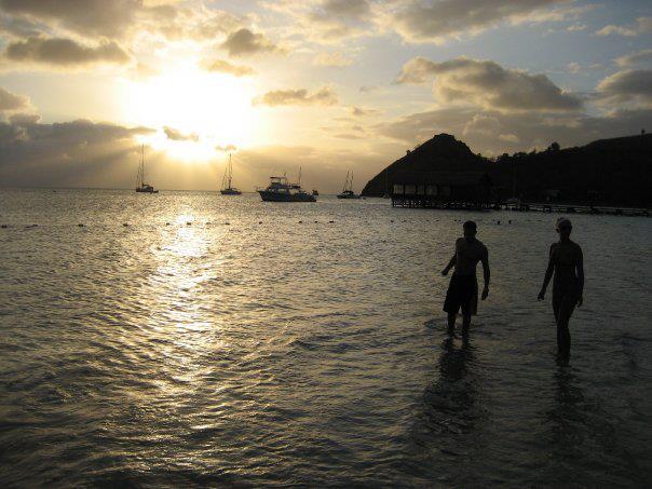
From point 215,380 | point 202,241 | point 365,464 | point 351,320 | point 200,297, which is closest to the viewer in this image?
point 365,464

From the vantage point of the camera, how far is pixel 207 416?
18.8ft

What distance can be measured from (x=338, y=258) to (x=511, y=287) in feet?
29.8

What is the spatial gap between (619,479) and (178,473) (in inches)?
155

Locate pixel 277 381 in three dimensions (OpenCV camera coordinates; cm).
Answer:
(-66, 189, 695)

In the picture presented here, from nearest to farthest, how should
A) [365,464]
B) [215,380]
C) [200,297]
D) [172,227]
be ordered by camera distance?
[365,464]
[215,380]
[200,297]
[172,227]

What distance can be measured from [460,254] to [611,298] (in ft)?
25.7

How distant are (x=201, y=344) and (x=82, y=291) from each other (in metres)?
6.76

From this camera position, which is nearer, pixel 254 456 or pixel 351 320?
pixel 254 456

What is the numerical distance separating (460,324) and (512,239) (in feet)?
89.5

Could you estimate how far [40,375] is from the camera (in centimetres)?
700

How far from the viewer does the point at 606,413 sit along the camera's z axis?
6.01 m

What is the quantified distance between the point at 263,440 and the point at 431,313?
279 inches

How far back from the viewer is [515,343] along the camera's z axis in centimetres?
907

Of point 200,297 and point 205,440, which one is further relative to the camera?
point 200,297

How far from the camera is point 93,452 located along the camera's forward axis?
4.84 metres

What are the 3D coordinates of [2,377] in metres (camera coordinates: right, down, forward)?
(-4.38, 1.80, 6.84)

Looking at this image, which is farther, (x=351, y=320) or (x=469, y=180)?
(x=469, y=180)

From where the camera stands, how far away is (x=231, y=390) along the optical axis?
6.57 metres

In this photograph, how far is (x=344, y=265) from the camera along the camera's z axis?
20.7 meters

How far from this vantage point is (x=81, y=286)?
1466cm

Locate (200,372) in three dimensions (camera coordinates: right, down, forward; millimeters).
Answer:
(-1811, 1850, 7273)

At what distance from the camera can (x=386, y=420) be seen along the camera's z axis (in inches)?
224
